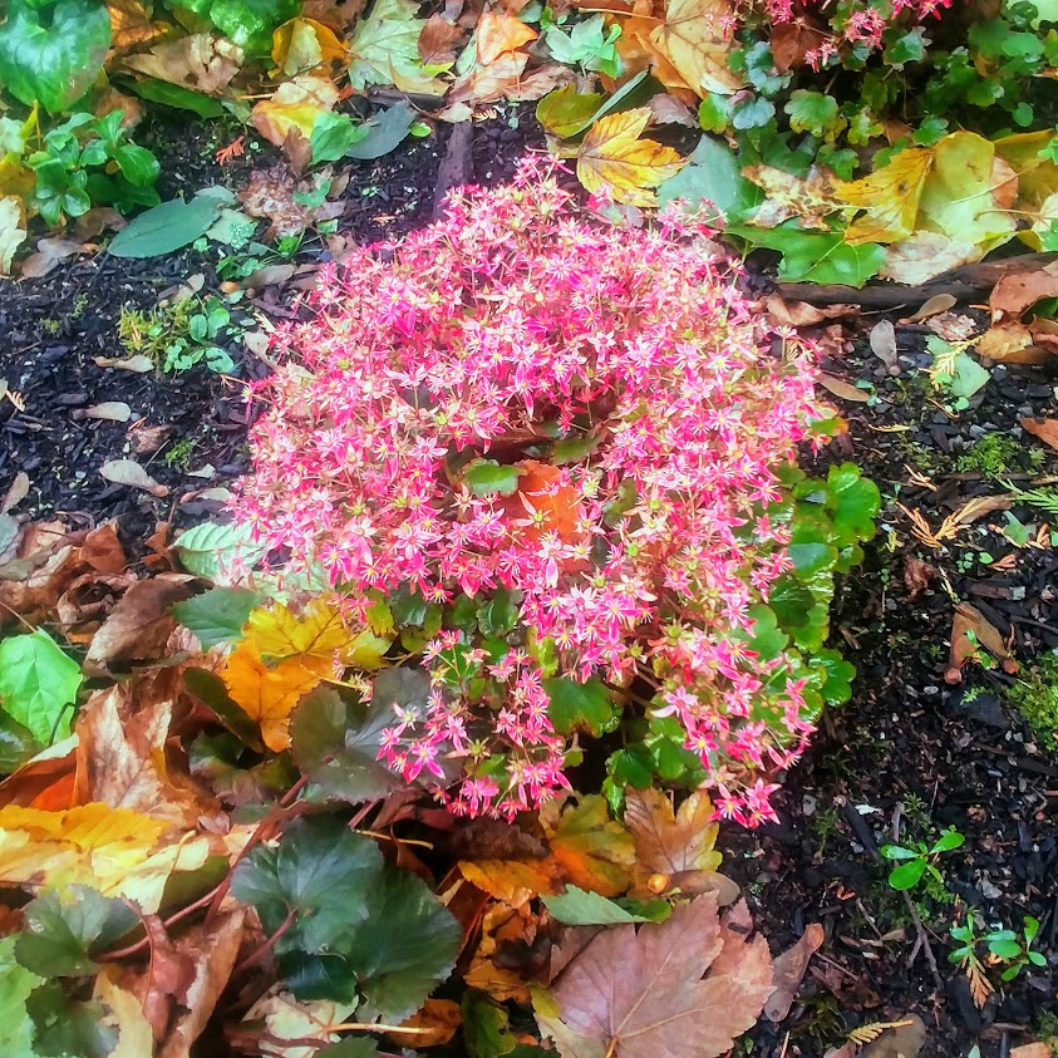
Operator: Is the serrated leaf near x=70, y=930 or the yellow fallen leaf near x=625, y=158 the nearer one? Return JSON.
Robot: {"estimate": "serrated leaf"}
Operator: I'm curious how wide the dried maple leaf near x=669, y=840 is. Answer in cm. Return JSON.
Robot: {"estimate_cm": 5.7}
Operator: Tell me the width of the yellow fallen leaf near x=625, y=158 in the real world. Answer in cm. Return JSON.
Robot: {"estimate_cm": 7.5}
Operator: Which of these is closer to the viewer: the green leaf near x=400, y=946 or the dried maple leaf near x=669, y=840? Return JSON.
Robot: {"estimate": "green leaf"}
Operator: What's the actual width across the serrated leaf near x=70, y=930 (cm)? Return JSON.
Robot: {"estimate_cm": 5.8}
Operator: For a 30cm opening, is the pink flower cluster near x=587, y=459 narrow enough? Return JSON.
Robot: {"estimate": false}
Operator: Measure the width of the green leaf near x=400, y=946 from the image. Answer in cm. Return JSON.
Robot: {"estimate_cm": 7.5}
